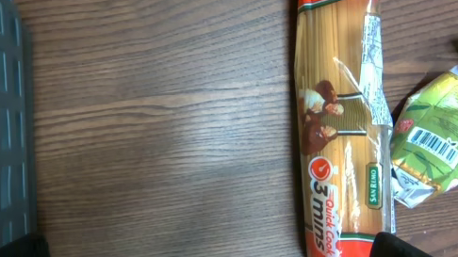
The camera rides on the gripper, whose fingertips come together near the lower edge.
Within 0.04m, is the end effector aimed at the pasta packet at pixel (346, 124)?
no
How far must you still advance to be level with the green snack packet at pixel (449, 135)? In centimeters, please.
14.4cm
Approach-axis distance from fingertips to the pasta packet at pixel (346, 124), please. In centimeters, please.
13.4cm
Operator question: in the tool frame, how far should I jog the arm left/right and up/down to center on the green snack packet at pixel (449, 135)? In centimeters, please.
right: 19.2cm and down: 2.8cm
